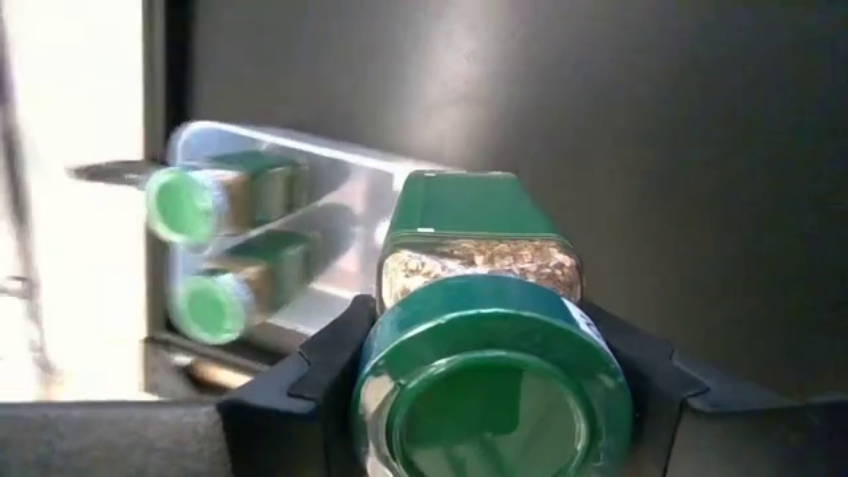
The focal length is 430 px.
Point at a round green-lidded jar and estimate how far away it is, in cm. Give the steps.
Location: (493, 392)
Endpoints: (359, 375), (622, 375)
Span in the image = 622 - 359 = 263 px
True span ≈ 4.0 cm
Depth = focal length · true span / span in the image = 430 · 4.0 / 263 = 6.5 cm
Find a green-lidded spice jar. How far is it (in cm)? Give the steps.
Location: (469, 227)
Endpoints: (386, 241), (559, 233)
Span in the image = √((559 - 386)² + (241 - 233)²) = 173 px
True span ≈ 3.8 cm
Depth = focal length · true span / span in the image = 430 · 3.8 / 173 = 9.4 cm
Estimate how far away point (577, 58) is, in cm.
28.0
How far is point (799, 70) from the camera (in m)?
0.26
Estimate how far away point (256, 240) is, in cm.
30.8
